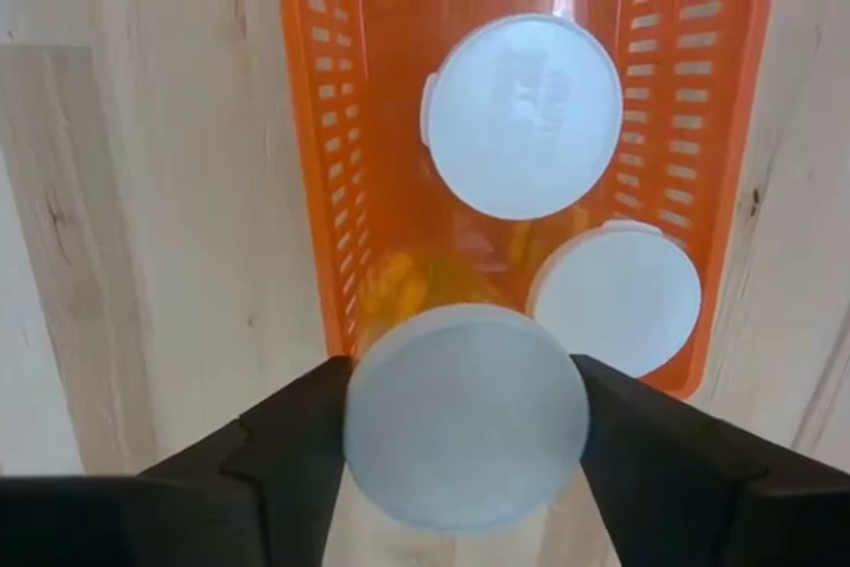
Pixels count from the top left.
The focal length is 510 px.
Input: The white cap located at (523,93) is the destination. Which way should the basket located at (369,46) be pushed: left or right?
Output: right
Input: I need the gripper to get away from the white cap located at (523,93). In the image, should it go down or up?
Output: down
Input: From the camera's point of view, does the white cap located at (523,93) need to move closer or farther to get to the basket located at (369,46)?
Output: farther
